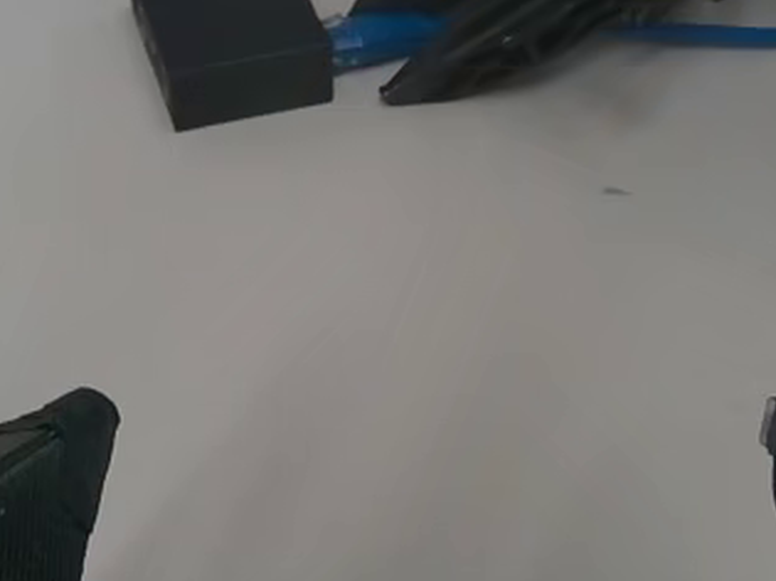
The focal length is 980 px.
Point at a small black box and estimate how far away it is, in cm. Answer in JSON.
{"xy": [240, 48], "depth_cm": 24.6}
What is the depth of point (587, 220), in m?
0.233
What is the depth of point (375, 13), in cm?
26.6
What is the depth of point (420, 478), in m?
0.187
